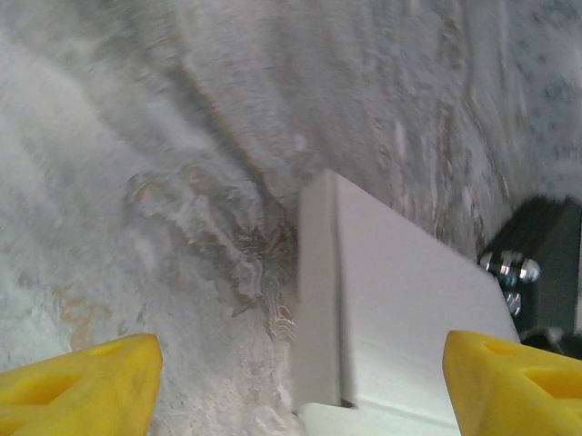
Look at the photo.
Which vertical edge of the picture, left or right, is nearest to the paper box seen at (x=400, y=309)?
1: left
2: right
Answer:
2
After a quarter turn to the left, which edge would the black case seen at (x=546, y=263) be closer to, the top or bottom?
1: bottom
2: top
Answer:
2
